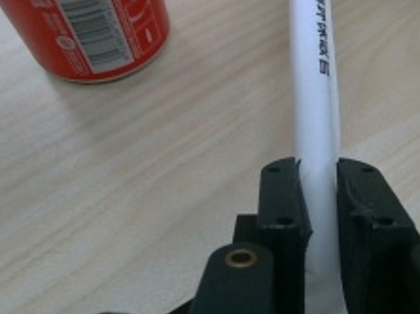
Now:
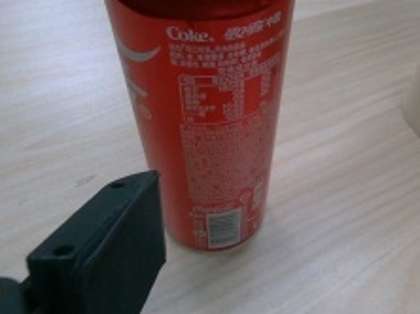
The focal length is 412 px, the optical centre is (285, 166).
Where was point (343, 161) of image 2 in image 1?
out of view
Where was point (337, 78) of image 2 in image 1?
out of view
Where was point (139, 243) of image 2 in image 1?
on the gripper
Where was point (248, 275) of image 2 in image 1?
[154, 102]
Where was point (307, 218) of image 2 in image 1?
[227, 34]
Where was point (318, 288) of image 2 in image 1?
[246, 104]
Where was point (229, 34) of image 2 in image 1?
moved
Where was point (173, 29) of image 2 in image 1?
moved
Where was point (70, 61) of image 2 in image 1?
out of view
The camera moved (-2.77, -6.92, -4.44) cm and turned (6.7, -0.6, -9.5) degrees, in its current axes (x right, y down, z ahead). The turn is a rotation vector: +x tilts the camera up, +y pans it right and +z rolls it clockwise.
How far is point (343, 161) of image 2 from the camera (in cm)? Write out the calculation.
Same point in image 1: out of view, so can't triangulate
Depth ≈ 25.9 cm
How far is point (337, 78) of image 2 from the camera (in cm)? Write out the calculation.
Same point in image 1: out of view, so can't triangulate
Depth ≈ 30.7 cm
